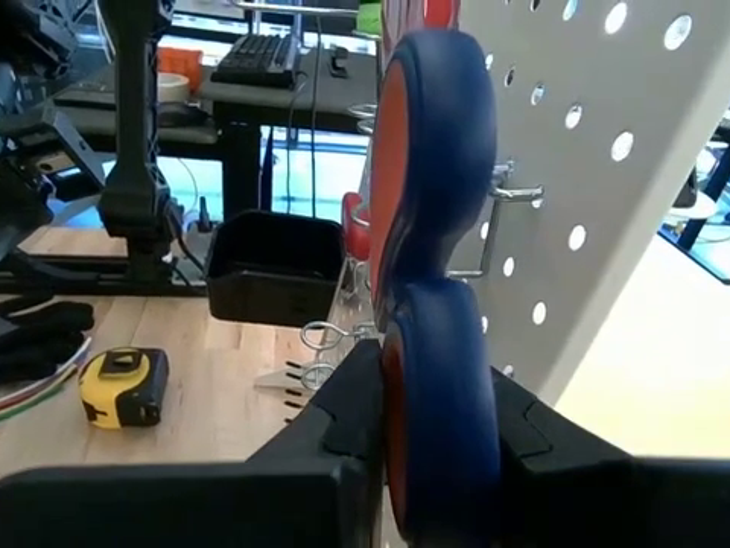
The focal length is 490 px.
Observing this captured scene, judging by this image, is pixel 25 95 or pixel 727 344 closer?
pixel 25 95

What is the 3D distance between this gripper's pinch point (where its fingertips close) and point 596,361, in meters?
0.72

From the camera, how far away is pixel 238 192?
3.289 feet

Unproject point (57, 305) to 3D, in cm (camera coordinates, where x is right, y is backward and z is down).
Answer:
(-38.0, -60.6, 3.8)

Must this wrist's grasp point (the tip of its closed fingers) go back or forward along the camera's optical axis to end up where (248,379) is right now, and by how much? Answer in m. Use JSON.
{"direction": "forward", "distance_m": 0.465}

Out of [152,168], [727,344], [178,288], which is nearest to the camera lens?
[152,168]

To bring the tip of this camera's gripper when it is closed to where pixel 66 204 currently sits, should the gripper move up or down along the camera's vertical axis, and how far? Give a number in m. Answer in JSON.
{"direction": "up", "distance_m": 0.061}

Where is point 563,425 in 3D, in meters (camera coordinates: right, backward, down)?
(0.027, -0.066, 0.020)

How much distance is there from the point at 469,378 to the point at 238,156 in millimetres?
966

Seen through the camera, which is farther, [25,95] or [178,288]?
[178,288]

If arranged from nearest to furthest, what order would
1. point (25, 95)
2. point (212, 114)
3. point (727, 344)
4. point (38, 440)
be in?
point (25, 95) → point (38, 440) → point (727, 344) → point (212, 114)

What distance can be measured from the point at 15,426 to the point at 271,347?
0.27m

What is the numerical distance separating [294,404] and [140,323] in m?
0.24

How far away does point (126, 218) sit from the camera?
61.1 cm

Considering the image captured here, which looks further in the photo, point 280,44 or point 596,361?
point 280,44

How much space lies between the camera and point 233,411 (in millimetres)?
531

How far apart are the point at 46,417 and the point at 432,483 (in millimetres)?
559

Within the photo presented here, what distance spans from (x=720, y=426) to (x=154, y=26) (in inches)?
33.67

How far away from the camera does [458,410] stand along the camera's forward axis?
6.4 centimetres

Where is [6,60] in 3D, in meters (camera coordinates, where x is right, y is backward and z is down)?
(-0.244, -0.334, -0.145)

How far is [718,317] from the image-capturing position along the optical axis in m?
0.90

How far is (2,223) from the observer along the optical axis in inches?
10.67

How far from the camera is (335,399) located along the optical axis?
7.6 centimetres

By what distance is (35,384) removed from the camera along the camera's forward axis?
0.53 meters

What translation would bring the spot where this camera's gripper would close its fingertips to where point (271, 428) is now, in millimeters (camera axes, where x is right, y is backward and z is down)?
(-109, -410, 144)

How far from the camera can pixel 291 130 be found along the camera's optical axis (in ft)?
2.99

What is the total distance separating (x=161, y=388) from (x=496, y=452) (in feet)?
1.70
